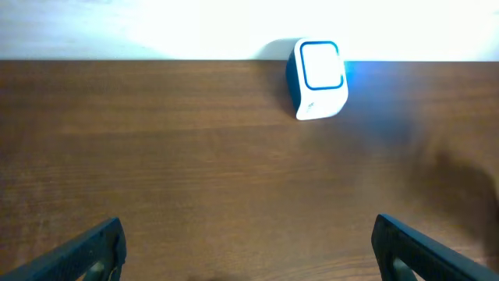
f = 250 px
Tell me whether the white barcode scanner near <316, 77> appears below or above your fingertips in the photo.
above

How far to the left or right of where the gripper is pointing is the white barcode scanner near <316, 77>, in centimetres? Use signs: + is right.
11.3

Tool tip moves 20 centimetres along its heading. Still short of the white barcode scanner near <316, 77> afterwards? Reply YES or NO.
YES

